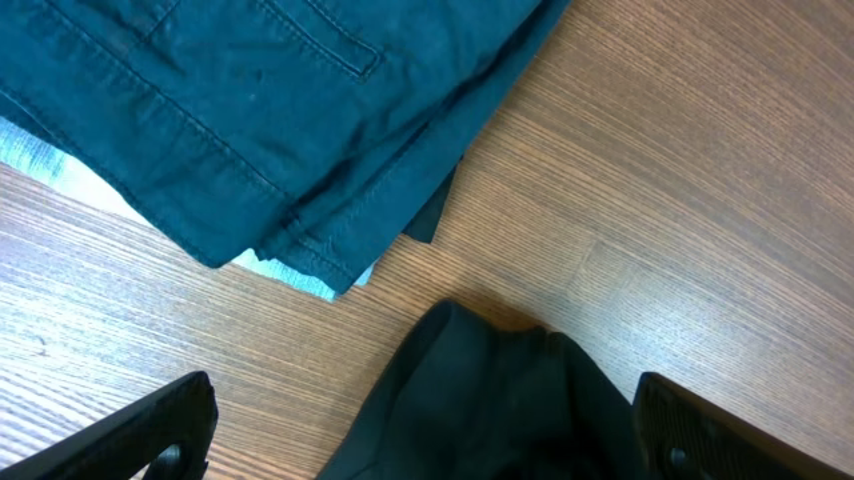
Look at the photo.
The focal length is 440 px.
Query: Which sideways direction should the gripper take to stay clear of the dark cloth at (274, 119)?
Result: right
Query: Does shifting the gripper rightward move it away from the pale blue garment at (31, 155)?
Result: yep
